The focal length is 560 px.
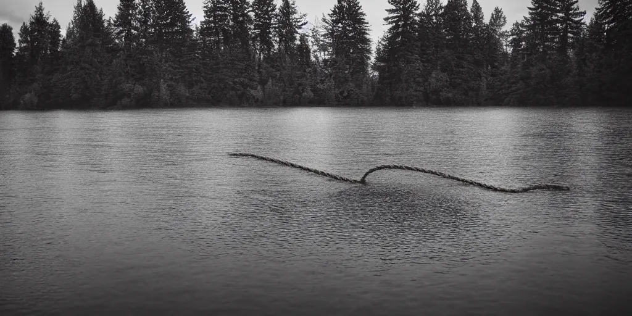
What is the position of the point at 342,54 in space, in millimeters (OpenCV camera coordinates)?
(3502, -13802, 75312)

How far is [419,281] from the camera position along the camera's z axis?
377cm

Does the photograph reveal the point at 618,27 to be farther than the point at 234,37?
No

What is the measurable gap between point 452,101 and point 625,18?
2140 cm

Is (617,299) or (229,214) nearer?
(617,299)

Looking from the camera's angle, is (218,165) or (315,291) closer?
(315,291)

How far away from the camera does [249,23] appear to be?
260 ft

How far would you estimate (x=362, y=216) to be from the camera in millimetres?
5805

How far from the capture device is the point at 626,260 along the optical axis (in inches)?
166

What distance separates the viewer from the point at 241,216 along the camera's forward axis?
19.2 ft

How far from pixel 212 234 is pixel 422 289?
2.17m

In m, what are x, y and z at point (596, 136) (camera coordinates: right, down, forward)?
(8.70, -0.68, 17.50)

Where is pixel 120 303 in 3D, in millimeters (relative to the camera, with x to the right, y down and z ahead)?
(-1179, 877, 3404)

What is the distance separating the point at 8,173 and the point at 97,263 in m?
6.36

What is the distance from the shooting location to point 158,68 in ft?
244

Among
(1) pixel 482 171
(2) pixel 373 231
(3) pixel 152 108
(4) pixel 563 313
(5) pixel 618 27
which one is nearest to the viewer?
(4) pixel 563 313

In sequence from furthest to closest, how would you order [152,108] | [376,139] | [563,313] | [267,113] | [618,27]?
[152,108], [618,27], [267,113], [376,139], [563,313]

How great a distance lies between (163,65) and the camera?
7469cm

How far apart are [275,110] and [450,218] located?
5133 centimetres

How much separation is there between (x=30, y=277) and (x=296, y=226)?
2.33 meters

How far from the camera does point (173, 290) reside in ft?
11.9

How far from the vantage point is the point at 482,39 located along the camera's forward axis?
3049 inches

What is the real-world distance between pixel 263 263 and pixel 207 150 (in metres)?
9.94
